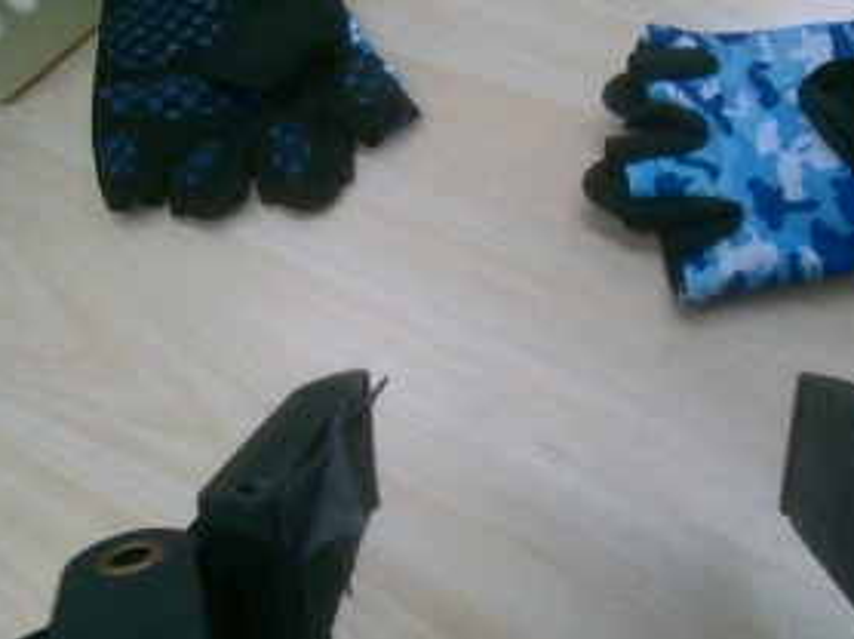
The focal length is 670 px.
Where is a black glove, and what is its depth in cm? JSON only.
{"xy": [228, 99], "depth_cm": 19.5}
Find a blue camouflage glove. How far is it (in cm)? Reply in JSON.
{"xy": [852, 145], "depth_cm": 15.4}
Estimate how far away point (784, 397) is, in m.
0.142
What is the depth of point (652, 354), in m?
0.151
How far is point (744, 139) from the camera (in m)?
0.163
